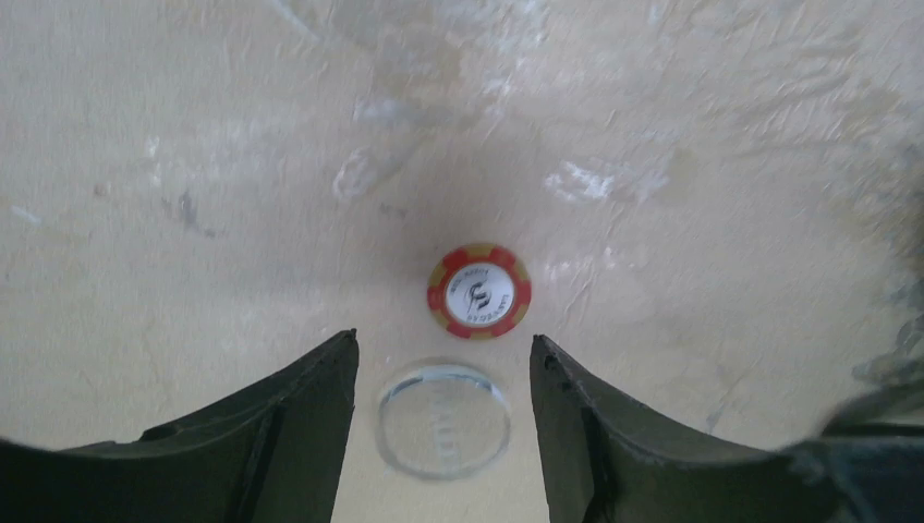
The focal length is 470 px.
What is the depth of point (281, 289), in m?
0.175
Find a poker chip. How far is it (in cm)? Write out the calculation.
Position in the image: (479, 289)
Edges: (427, 291), (531, 291)
Size in the image = 531 − 427 = 104 px
Physical size ≈ 4.0 cm
Depth = focal length × physical size / size in the image = 470 × 4.0 / 104 = 18.1 cm
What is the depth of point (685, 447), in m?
0.064
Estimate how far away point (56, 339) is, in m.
0.177
